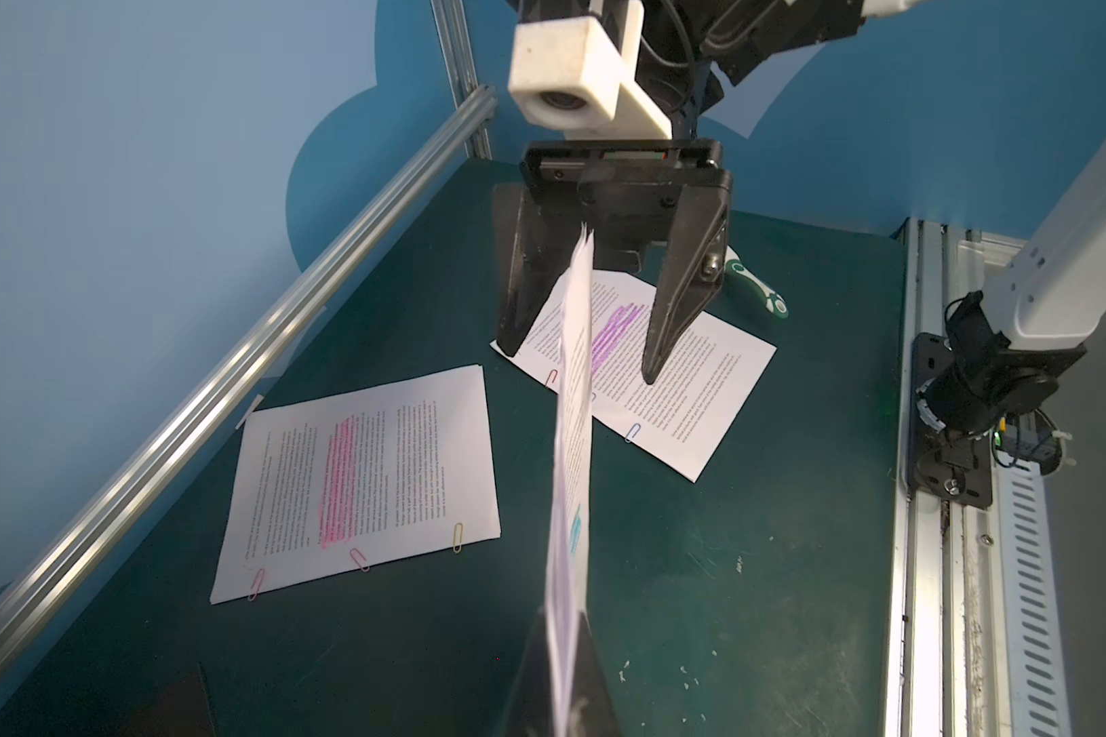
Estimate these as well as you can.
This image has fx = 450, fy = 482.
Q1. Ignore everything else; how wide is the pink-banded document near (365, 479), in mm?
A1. 207 millimetres

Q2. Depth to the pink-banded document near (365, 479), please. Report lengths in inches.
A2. 20.0 inches

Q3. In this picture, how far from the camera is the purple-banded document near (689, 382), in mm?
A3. 550 millimetres

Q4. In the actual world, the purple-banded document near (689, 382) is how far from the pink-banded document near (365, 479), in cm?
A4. 38.8 centimetres

